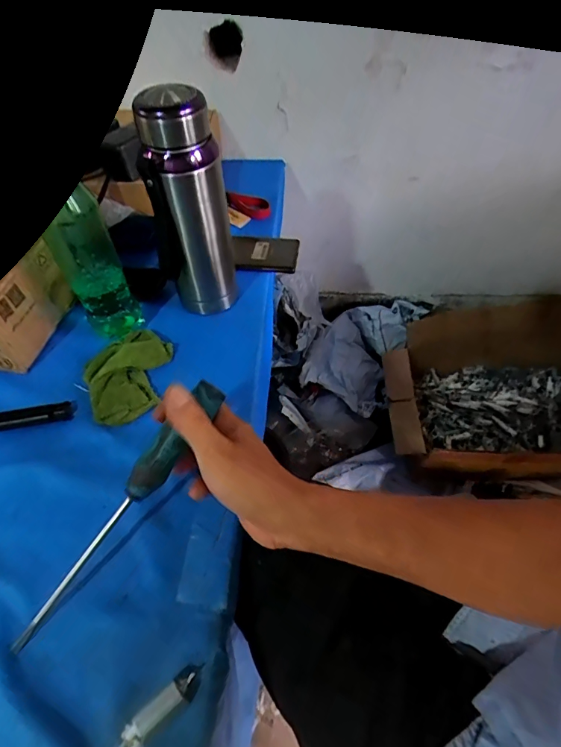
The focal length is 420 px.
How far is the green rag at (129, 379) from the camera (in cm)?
48.0
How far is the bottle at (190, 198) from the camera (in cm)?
46.6
